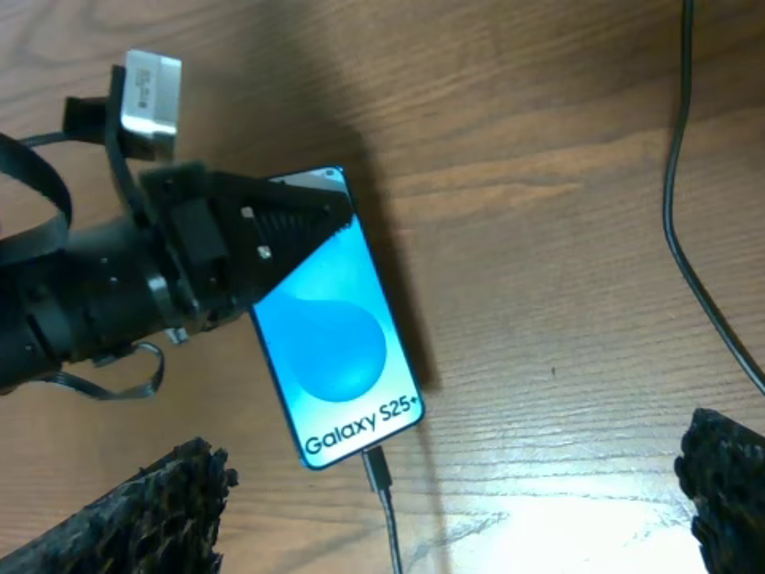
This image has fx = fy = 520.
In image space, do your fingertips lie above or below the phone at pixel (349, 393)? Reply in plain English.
The fingertips appear below the phone at pixel (349, 393) in the image.
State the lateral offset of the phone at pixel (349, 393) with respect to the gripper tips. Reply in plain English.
The lateral move that lines the hand up with the phone is 1.8 inches to the left.
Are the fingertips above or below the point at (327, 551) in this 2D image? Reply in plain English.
In the 2D image, the fingertips are above the point at (327, 551).
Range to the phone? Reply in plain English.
Measured from the camera, the phone is 11.3 inches away.
